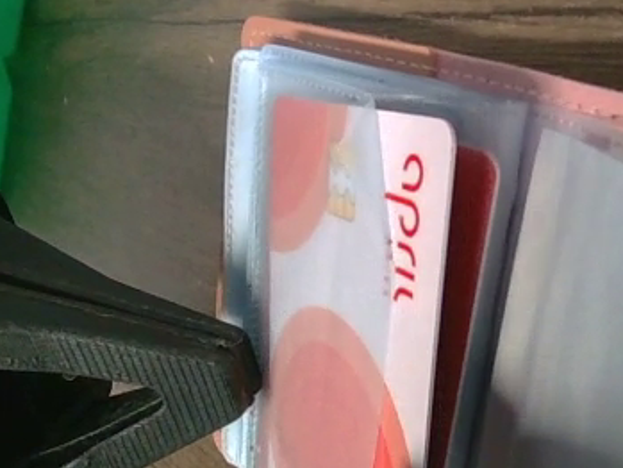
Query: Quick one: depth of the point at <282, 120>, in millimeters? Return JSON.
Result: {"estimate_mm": 131}
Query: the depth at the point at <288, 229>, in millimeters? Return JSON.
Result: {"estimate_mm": 130}
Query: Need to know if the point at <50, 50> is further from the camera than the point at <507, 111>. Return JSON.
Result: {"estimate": true}
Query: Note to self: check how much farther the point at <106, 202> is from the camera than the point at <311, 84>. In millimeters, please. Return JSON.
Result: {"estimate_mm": 136}
